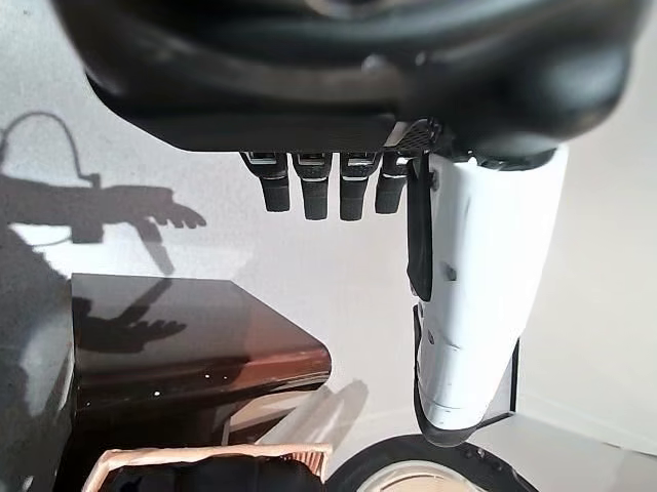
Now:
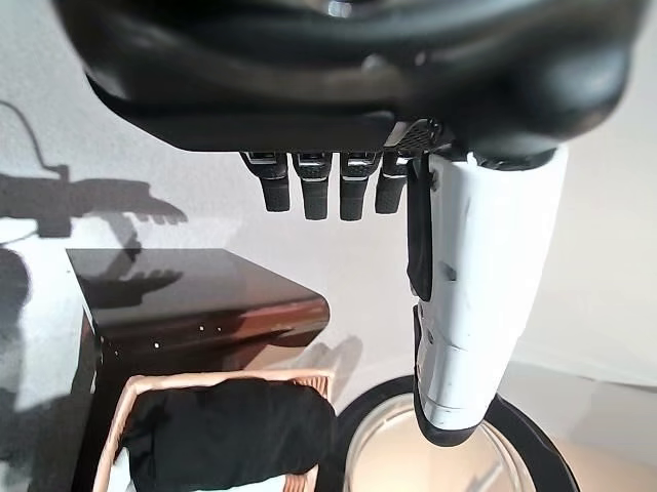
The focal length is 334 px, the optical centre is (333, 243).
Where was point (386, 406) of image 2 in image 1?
[386, 472]
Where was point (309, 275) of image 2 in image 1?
[316, 313]
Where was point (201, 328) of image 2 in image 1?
[196, 377]
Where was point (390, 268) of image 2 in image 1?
[401, 309]
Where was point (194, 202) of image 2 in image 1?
[206, 233]
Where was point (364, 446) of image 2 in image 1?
out of view
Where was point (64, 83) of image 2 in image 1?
hidden
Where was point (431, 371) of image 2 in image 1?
on the gripper
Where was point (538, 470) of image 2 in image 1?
out of view
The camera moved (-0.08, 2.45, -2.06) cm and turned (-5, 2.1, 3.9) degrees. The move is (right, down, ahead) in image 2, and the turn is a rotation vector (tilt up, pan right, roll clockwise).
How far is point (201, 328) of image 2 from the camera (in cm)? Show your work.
In image 1: (196, 377)
Lens distortion: small
Corrected for the turn = (196, 377) rotated by (5, -2.1, -3.9) degrees = (194, 355)
Disparity in y = 355 − 328 = 27 px
Pixels from centre = 355 − 243 = 112 px
Depth = (focal length × move down − pixels from centre × move ahead) ÷ disparity = (334 × 2.45 − 112 × (-2.06)) ÷ 27 = (818.3 − (-230.72)) ÷ 27 = 1049.02 ÷ 27 = 38.9 cm
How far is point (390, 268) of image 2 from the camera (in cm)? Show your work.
In image 1: (401, 309)
Lens distortion: small
Corrected for the turn = (401, 309) rotated by (5, -2.1, -3.9) degrees = (391, 275)
Disparity in y = 275 − 268 = 7 px, too small to triangulate
Estimated depth ≈ 122.1 cm
